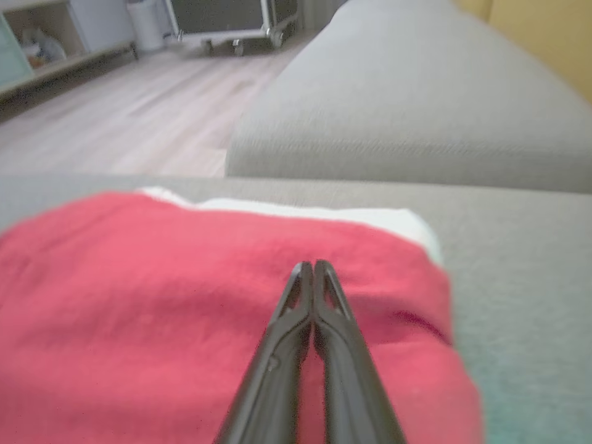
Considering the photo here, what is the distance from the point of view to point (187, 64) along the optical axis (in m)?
2.32

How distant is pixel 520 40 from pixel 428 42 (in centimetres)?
34.2

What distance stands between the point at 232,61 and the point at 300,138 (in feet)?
7.06

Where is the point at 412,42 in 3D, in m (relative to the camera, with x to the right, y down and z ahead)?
(0.254, -0.390, 0.676)

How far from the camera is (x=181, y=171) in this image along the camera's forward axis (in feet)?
3.57

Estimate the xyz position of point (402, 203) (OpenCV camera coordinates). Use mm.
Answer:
(80, -14, 227)

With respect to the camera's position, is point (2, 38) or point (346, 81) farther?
point (2, 38)

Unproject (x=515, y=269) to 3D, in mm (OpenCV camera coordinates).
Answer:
(125, 27, 165)

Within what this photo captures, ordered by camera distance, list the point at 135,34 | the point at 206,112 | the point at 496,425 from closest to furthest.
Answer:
the point at 496,425, the point at 206,112, the point at 135,34

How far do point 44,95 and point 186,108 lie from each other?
4.079 ft

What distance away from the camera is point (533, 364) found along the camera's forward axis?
0.393 ft

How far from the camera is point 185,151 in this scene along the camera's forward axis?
1.22 meters

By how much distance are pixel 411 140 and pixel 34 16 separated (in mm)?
2814

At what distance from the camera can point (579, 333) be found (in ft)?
0.42

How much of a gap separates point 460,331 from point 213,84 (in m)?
2.02

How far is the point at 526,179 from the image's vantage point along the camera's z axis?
1.210ft

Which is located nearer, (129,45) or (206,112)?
(206,112)

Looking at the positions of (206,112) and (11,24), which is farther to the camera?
(11,24)

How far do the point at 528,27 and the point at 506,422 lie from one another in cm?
100.9

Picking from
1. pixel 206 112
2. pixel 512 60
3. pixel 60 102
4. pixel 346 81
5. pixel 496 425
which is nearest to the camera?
pixel 496 425

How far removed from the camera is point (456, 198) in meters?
0.23

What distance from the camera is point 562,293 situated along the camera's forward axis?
14.9cm

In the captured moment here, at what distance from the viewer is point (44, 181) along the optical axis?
320 millimetres
